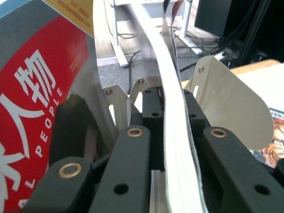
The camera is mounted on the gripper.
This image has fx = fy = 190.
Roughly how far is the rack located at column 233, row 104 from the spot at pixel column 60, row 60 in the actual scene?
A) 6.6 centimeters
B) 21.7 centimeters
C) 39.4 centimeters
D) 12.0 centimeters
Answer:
B
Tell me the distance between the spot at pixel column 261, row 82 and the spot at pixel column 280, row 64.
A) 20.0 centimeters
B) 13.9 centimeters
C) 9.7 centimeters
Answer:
B
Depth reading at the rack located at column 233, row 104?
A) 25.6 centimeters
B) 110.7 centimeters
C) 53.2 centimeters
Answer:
A
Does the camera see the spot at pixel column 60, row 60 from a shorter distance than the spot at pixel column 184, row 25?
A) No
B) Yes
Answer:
B
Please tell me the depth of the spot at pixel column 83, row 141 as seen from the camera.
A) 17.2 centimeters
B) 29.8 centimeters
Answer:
A
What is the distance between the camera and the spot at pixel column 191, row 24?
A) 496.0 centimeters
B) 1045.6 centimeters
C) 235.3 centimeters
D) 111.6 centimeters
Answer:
C
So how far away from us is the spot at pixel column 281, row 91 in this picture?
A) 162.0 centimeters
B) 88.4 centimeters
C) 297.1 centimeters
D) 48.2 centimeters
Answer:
D
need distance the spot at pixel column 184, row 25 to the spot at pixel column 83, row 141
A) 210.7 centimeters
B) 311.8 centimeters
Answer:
A
